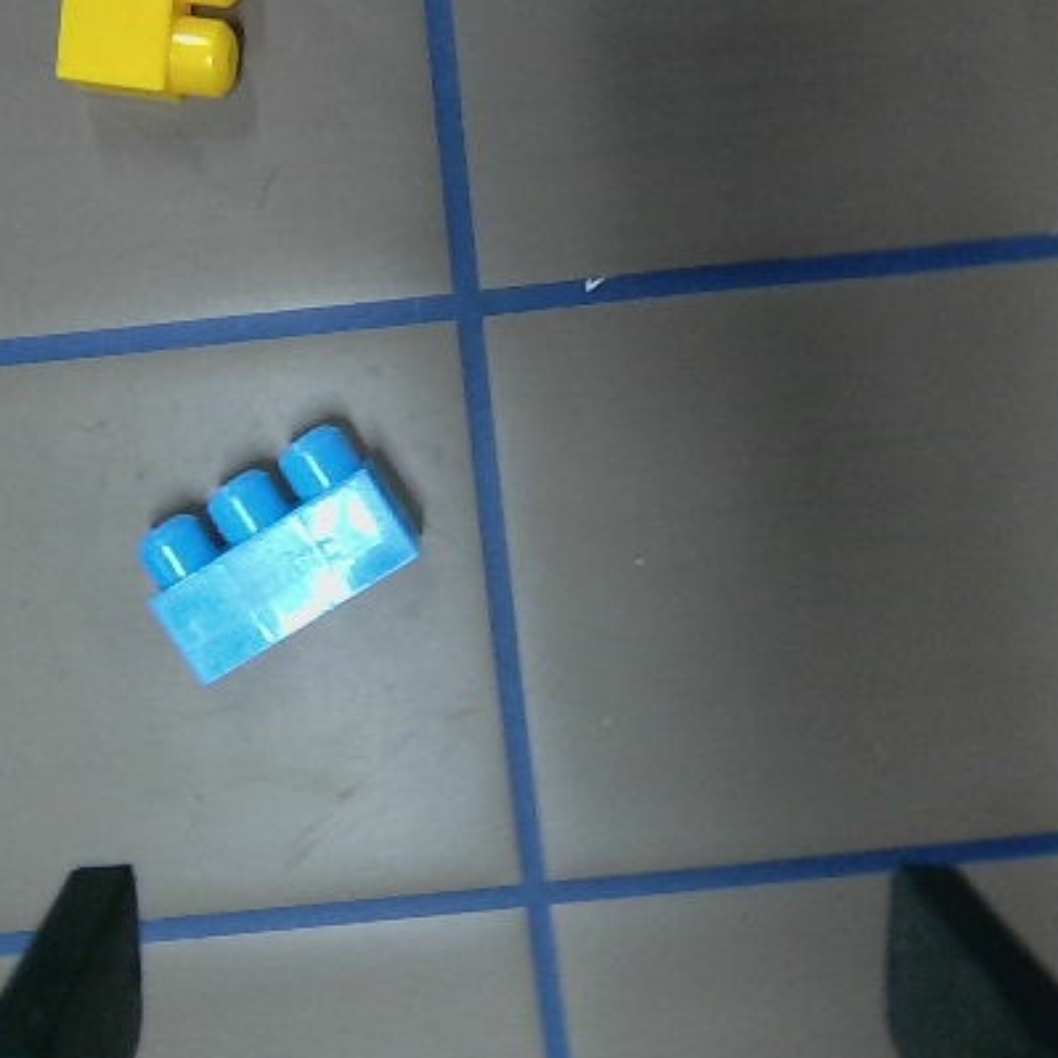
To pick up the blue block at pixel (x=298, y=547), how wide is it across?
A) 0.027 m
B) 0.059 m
B) 0.059 m

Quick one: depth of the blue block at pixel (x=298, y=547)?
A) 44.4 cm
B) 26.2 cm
A) 44.4 cm

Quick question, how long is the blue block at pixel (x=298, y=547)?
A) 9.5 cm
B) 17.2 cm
A) 9.5 cm

